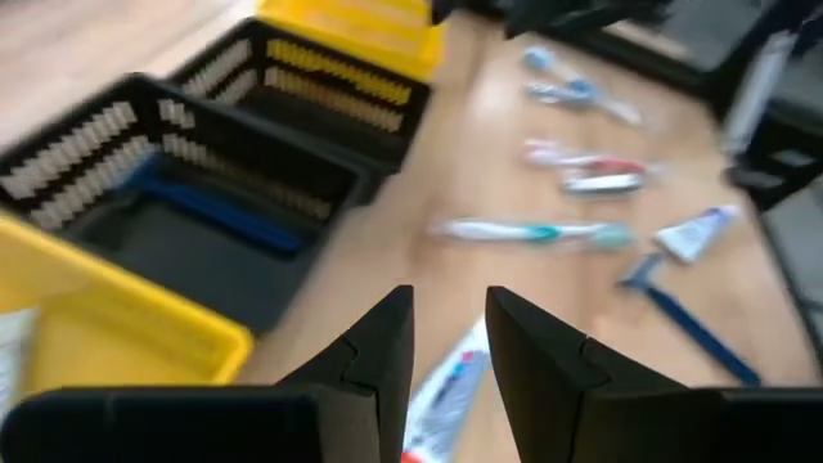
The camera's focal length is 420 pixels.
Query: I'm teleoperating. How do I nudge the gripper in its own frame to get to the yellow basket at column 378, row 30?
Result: 0.049 m left, 0.108 m up, 0.374 m forward
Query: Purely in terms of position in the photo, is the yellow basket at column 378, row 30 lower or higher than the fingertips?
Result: higher
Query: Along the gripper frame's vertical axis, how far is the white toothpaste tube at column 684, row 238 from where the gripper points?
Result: 0.073 m down
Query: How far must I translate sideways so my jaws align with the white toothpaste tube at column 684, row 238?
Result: 0.229 m right
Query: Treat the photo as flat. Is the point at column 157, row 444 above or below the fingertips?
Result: below
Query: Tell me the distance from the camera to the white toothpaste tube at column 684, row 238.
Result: around 0.367 m
